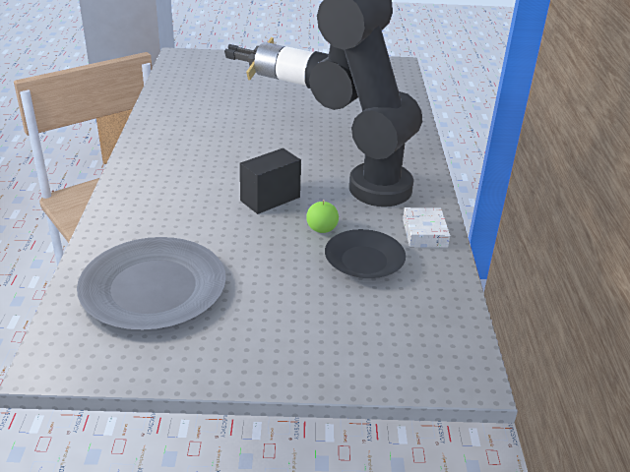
Estimate the camera's range to the box near (270, 180). -> Approx. 138 cm.
Give the 3D distance separating the box near (270, 180) and the plate near (151, 283). -> Approx. 31 cm.
is the camera less than 300 cm away from the spot at pixel (47, 209)
(yes/no) -> Yes.
